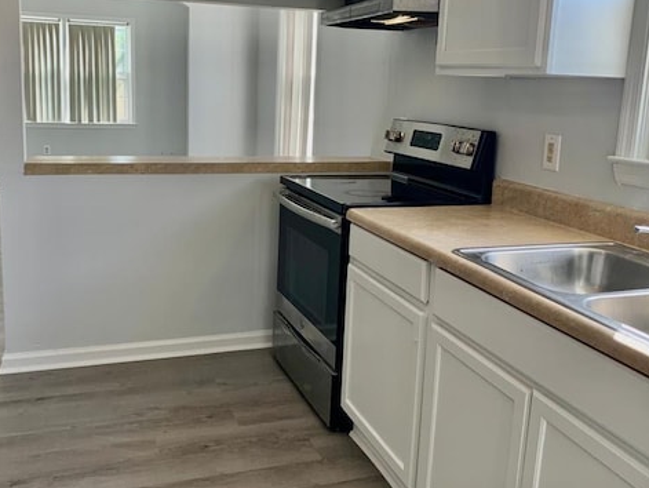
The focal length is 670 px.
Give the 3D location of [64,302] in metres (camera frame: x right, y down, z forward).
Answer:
(-1.21, 0.27, 3.10)

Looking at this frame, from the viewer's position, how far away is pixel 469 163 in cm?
258

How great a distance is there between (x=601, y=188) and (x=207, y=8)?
20.1 ft

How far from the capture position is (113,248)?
3126mm

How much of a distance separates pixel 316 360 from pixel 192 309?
2.81 feet

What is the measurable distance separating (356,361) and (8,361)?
5.50ft

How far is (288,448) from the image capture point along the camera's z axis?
99.9 inches

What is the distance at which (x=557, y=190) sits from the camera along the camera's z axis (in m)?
2.29

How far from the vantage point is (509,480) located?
160cm

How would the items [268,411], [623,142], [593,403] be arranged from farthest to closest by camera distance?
[268,411] > [623,142] > [593,403]

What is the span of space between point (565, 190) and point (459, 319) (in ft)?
2.46

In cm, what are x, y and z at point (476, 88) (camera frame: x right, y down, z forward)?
(61, -63, 270)

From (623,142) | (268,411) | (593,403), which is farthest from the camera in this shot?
(268,411)

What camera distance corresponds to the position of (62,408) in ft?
9.06

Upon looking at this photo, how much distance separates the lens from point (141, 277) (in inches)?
126

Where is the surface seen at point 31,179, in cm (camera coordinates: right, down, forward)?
(-130, -28, 292)

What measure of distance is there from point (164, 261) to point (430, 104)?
1.45 m

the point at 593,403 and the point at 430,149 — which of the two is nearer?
the point at 593,403

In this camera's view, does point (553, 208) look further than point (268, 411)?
No

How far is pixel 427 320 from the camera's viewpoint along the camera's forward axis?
1951mm

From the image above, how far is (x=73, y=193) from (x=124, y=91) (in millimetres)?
5621

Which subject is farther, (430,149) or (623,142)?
(430,149)

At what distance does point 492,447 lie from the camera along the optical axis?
1675mm
